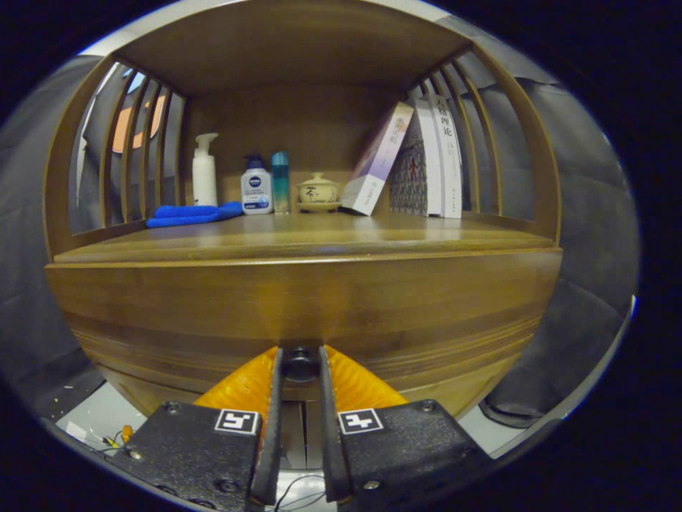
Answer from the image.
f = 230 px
Q: Find a white pump bottle and give the pixel.
A: (204, 171)
Q: Where in the image can you see a teal bottle?
A: (280, 182)
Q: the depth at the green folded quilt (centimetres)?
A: Not in view.
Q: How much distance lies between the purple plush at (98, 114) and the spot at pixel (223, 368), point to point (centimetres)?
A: Not found.
Q: Find the depth of the small dark round knob. In centimetres, please.
A: Approx. 11.8 centimetres.
